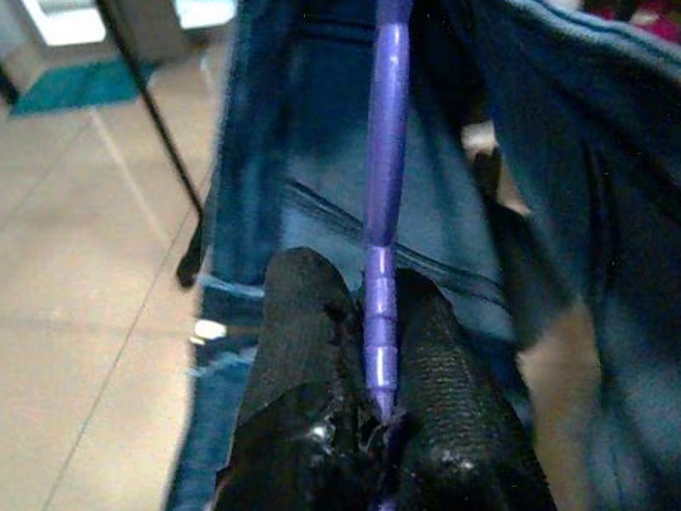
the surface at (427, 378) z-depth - 6.2 cm
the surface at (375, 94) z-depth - 8.1 cm
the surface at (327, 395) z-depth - 6.3 cm
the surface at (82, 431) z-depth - 86.8 cm
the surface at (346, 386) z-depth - 6.5 cm
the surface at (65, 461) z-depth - 84.5 cm
